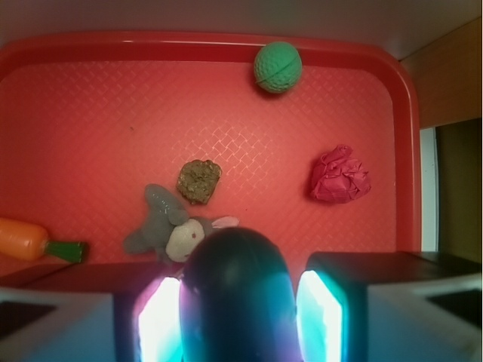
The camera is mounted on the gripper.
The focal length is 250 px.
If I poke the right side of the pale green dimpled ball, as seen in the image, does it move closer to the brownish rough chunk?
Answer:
Yes
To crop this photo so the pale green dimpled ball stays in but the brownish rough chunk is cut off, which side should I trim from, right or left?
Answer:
Left
